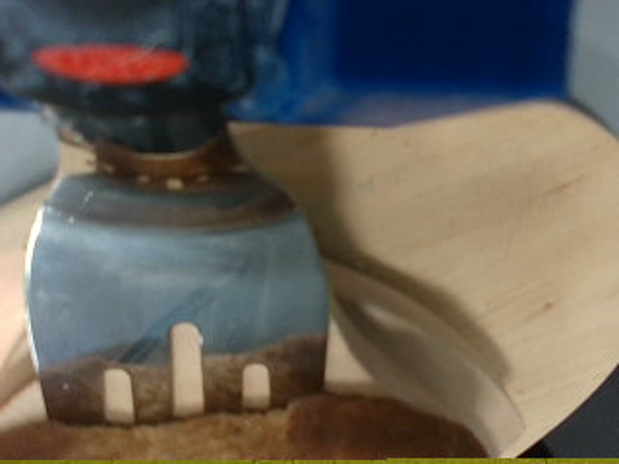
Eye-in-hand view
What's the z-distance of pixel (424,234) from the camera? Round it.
12 centimeters
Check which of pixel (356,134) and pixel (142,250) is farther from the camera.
pixel (356,134)
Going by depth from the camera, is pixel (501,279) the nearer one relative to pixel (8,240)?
no
